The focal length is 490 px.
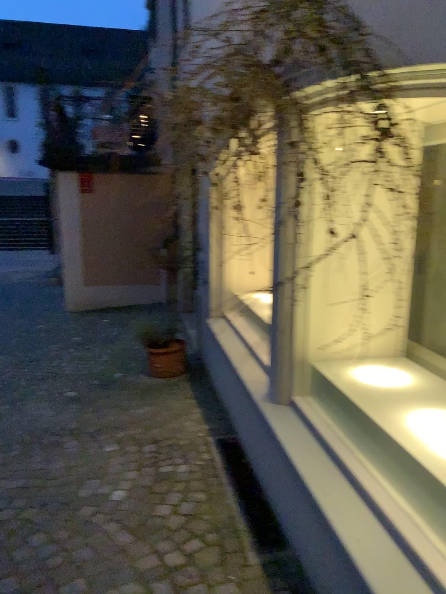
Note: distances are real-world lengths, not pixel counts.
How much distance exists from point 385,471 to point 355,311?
88 centimetres

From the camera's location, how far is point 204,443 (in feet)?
9.80

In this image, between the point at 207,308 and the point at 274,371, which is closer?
the point at 274,371

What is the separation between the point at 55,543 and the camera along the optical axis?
6.99 feet

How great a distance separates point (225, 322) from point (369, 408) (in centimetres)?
185

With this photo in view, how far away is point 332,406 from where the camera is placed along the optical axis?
1.97 m

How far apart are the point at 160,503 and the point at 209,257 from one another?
1.96m

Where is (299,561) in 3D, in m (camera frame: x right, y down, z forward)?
(0.29, 1.03, 1.86)

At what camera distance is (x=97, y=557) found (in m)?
2.03

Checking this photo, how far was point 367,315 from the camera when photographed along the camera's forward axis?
2338mm

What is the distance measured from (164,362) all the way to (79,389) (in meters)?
0.75

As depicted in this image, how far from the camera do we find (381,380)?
2055 millimetres

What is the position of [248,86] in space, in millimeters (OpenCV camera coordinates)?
(86, -663, 1595)

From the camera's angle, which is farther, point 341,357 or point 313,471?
point 341,357

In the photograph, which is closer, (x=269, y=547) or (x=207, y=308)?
(x=269, y=547)

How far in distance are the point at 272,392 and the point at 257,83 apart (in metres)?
1.38

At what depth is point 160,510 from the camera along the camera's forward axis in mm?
2305

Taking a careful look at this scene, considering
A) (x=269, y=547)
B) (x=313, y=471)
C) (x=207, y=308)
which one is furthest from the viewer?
(x=207, y=308)

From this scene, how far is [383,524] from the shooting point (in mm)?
1413

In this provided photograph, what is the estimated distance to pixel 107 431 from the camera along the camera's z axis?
326 cm

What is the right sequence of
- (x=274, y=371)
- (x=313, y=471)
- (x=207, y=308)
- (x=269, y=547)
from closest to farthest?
(x=313, y=471), (x=269, y=547), (x=274, y=371), (x=207, y=308)

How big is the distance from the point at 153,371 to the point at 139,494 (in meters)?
1.88

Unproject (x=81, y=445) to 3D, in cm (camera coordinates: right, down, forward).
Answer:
(-88, 97, 307)
